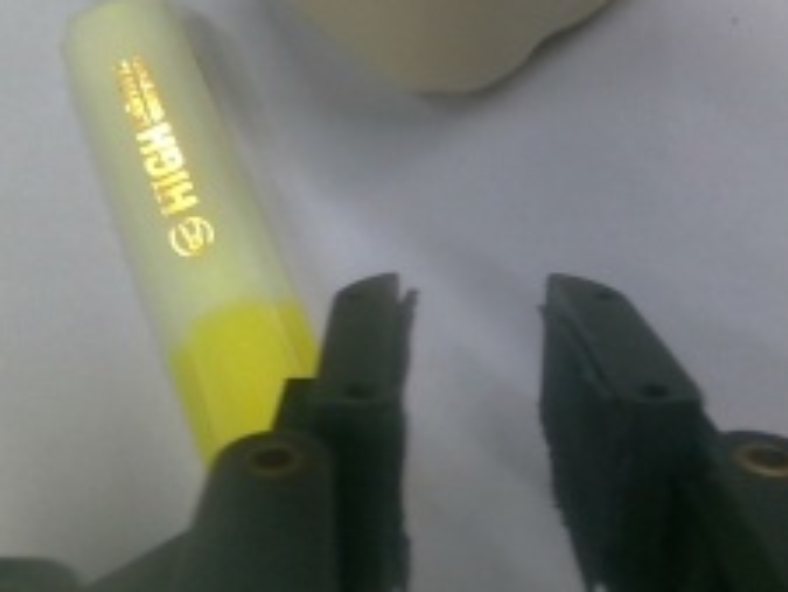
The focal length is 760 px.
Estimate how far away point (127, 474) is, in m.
0.132
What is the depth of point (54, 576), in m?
0.061
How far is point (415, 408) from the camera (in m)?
0.133
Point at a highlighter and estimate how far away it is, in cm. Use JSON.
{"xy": [222, 306], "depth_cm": 12.7}
